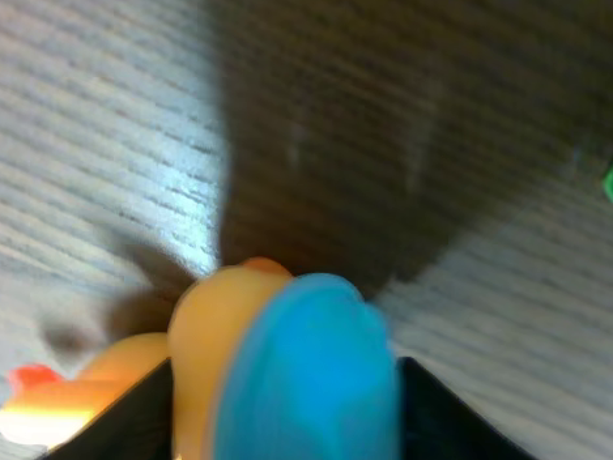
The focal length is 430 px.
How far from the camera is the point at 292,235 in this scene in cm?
10.1

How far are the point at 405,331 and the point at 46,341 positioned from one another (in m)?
0.112

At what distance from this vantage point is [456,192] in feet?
0.301

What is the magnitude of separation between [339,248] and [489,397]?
0.069m

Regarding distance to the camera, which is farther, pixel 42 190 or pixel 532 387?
pixel 532 387

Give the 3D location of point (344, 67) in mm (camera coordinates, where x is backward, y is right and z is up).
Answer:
(-79, 7, 30)

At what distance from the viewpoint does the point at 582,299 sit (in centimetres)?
10.5

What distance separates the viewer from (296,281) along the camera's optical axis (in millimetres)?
79

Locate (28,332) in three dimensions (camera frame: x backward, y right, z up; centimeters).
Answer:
(-13.0, -8.9, -3.3)

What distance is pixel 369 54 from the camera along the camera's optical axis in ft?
0.255

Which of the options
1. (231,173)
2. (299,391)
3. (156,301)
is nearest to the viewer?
(299,391)

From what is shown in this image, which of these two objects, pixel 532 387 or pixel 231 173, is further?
pixel 532 387

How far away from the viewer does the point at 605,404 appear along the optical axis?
125 mm

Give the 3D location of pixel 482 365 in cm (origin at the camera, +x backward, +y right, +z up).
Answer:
(-12.0, 4.9, -3.7)

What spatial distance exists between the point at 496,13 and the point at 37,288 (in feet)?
0.427

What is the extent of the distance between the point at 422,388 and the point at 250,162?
0.056m

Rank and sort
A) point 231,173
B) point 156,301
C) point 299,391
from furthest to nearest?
1. point 156,301
2. point 231,173
3. point 299,391

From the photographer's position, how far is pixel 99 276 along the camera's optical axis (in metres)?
0.113

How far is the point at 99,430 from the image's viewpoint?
0.203 ft

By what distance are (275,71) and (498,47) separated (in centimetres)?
4.0

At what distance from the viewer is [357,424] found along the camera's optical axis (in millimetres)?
74

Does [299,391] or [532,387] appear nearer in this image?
[299,391]

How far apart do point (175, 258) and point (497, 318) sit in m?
0.083
